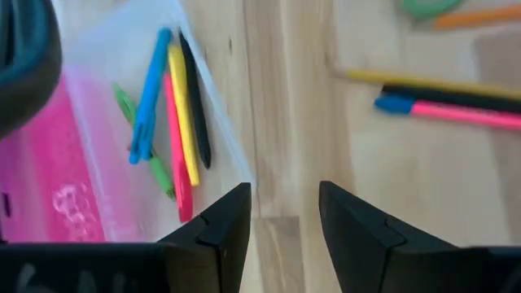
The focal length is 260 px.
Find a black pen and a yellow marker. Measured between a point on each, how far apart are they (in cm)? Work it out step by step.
Black pen: at (192, 80), depth ≈ 24.0 cm
Yellow marker: at (176, 59), depth ≈ 24.2 cm
Gap across the image ≈ 2.5 cm
Depth gap = 24.2 − 24.0 = 0.2 cm
Total distance = √(gap across the image² + depth gap²) = √(2.5² + 0.2²) = 2.5 cm
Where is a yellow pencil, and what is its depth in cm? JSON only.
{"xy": [366, 76], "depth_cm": 19.6}
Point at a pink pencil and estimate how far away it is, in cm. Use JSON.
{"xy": [181, 179], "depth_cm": 22.5}
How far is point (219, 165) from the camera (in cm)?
22.9
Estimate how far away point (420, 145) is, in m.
0.182
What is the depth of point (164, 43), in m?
0.249
